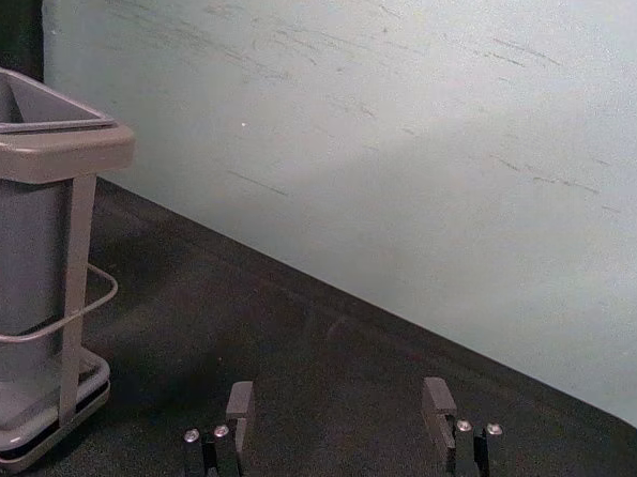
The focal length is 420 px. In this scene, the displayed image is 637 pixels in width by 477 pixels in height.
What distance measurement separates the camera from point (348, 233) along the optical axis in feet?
2.395

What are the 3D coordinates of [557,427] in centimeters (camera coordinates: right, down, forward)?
(20.1, 15.9, 35.5)

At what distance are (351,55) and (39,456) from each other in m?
0.602

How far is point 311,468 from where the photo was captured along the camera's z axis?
0.257 m

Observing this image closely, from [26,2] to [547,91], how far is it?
0.841 meters

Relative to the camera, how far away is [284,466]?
254 mm

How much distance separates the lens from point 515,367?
28.63 inches

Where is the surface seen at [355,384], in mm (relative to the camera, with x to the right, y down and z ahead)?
(29, 112, 323)

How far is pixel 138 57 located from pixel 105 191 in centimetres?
40.9

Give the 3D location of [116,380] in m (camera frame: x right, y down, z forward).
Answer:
(-0.127, 0.089, 0.260)

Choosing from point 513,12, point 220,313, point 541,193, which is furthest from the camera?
point 541,193

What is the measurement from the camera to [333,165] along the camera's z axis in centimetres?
69.5

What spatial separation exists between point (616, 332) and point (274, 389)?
607 mm

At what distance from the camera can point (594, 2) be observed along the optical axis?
521mm

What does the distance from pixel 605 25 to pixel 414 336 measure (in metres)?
0.462

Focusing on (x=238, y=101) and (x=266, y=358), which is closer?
(x=266, y=358)

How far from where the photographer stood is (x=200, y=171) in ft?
2.533

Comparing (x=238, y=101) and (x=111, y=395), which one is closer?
(x=111, y=395)

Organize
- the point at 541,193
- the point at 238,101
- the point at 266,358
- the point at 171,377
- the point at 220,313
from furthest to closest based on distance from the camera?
the point at 238,101 > the point at 541,193 > the point at 220,313 > the point at 266,358 > the point at 171,377

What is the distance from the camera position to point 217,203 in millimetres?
786

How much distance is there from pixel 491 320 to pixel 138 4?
79.4 centimetres

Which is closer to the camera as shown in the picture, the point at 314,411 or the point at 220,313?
the point at 314,411

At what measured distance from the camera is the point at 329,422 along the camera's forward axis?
285 millimetres
